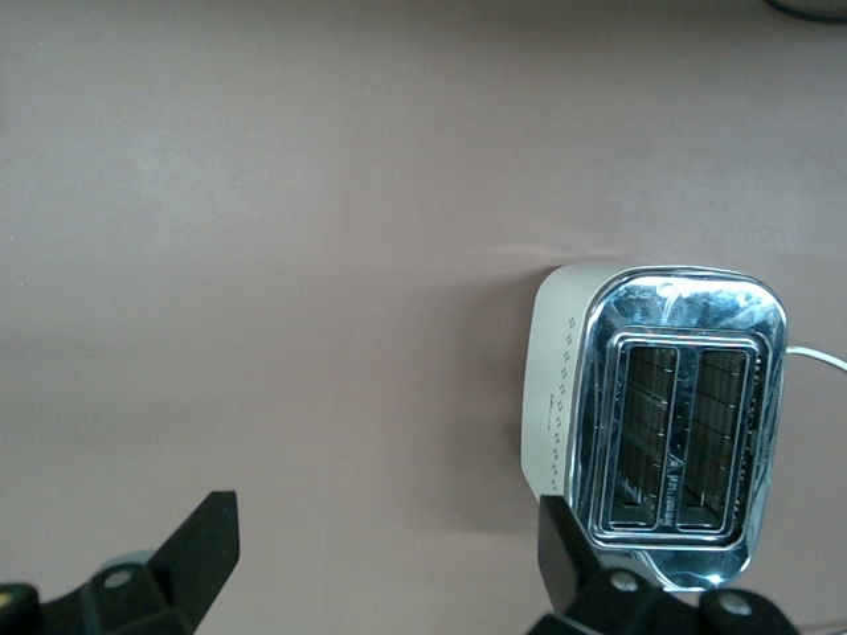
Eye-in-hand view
Which side would I find the toaster on relative to my fingers, left or right?
Options: left | right
right
Is the toaster still farther away than 44 centimetres along the line the tool tip is pointing?
Options: No | Yes
No
